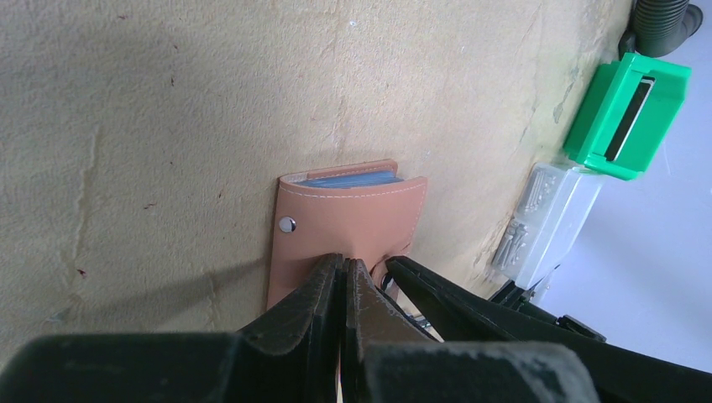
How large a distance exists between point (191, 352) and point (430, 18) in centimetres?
16.9

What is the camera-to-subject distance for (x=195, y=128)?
4.17 inches

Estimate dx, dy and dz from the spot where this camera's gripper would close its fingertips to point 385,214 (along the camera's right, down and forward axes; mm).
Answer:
(19, -19, 12)

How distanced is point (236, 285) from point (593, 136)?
411mm

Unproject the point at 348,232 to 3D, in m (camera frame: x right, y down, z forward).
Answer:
(-0.005, 0.012, 0.149)

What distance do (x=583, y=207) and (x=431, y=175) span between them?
0.334 meters

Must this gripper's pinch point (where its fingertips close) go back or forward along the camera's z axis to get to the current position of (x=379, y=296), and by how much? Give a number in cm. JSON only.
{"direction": "back", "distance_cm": 5.1}

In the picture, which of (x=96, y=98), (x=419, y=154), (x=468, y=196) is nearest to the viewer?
(x=96, y=98)

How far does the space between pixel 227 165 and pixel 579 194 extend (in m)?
0.394

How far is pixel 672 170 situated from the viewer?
625 mm

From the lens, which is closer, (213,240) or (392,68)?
(213,240)

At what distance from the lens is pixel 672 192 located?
632 millimetres

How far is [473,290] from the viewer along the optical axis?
15.90 inches

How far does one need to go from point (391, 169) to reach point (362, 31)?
7.0cm

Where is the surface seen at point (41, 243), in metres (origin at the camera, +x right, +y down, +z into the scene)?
(-0.079, 0.010, 0.089)

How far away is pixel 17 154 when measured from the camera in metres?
0.079

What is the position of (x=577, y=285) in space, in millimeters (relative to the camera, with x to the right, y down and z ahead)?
(475, 181, 786)

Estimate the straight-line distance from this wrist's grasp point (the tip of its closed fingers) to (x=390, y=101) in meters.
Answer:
0.076

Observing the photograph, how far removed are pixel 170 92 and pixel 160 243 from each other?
1.83 inches

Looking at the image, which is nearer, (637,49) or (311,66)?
(311,66)

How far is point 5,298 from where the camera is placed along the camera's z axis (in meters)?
0.089

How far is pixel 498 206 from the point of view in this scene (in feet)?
1.135

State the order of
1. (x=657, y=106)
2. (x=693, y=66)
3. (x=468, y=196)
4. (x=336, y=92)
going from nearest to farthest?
(x=336, y=92)
(x=468, y=196)
(x=657, y=106)
(x=693, y=66)

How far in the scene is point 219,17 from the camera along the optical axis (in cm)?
9.8

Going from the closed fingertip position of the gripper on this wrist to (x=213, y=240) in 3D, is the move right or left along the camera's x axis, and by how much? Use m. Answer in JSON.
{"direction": "left", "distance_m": 0.044}

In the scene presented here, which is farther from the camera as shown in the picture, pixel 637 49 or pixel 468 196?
pixel 637 49

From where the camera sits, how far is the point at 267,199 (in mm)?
136
